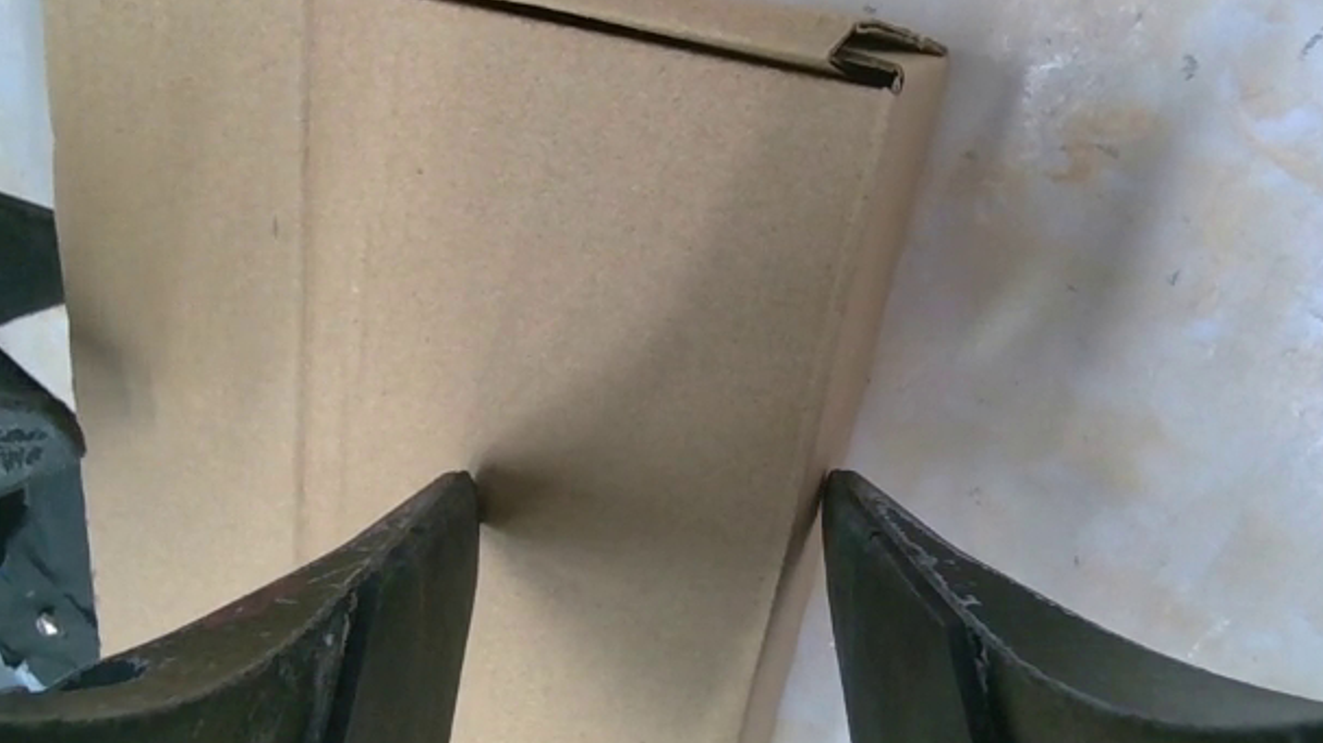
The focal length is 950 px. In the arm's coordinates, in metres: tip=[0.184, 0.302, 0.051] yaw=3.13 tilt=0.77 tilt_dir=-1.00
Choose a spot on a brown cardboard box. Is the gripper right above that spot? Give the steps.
Brown cardboard box: pixel (487, 199)
Where the gripper would land: (651, 489)
Gap right in the image ≈ -0.021 m
Gap up in the image ≈ 0.045 m
Image right, in the arm's axes = (cos(yaw), sin(yaw)) = (cos(3.13), sin(3.13)) = (-1.000, 0.012)
Image up, in the arm's axes = (-sin(yaw), cos(yaw)) = (-0.012, -1.000)
Move = gap right * image right + gap up * image up = -0.021 * (-1.000, 0.012) + 0.045 * (-0.012, -1.000) = (0.020, -0.045) m
Target = tip + move = (0.184, 0.302) + (0.020, -0.045) = (0.204, 0.257) m
Length of the move = sqrt(0.020^2 + (-0.045)^2) = 0.049 m
Lined up (within 0.02 m)? 0.049 >= 0.02, so no
